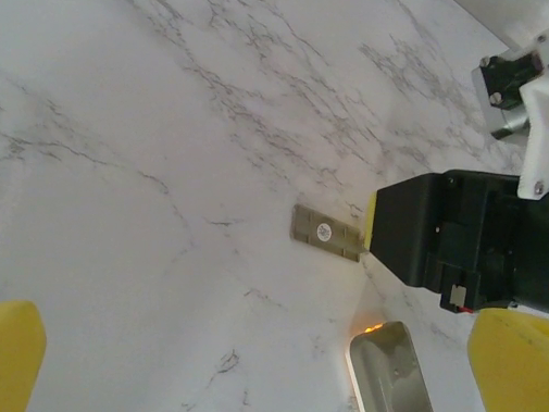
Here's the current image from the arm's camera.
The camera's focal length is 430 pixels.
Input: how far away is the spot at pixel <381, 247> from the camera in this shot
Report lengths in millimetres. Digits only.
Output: 241
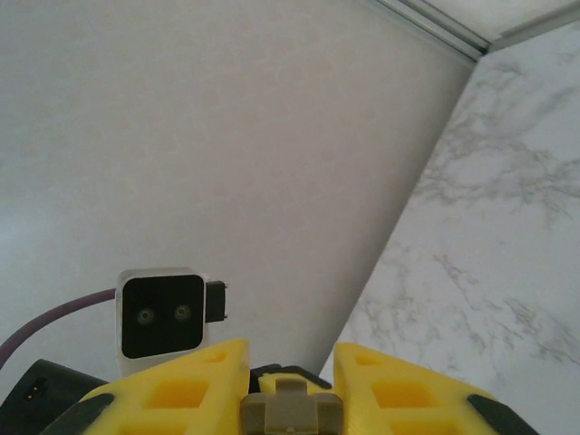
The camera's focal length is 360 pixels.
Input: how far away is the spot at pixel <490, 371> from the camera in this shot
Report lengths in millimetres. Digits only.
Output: 340
